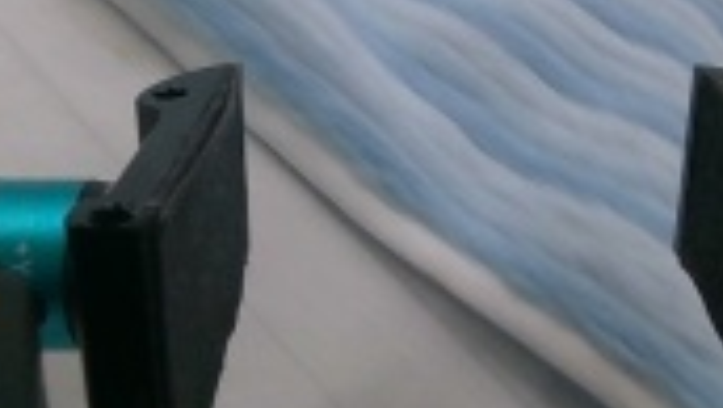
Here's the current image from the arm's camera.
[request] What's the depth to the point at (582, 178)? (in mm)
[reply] 151 mm
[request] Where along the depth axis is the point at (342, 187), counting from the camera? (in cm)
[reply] 14.3 cm
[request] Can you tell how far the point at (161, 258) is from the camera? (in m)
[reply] 0.071 m
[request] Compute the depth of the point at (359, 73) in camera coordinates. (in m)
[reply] 0.152 m
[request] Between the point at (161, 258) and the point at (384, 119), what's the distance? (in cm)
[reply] 8.3 cm
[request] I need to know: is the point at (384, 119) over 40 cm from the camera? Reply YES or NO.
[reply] NO
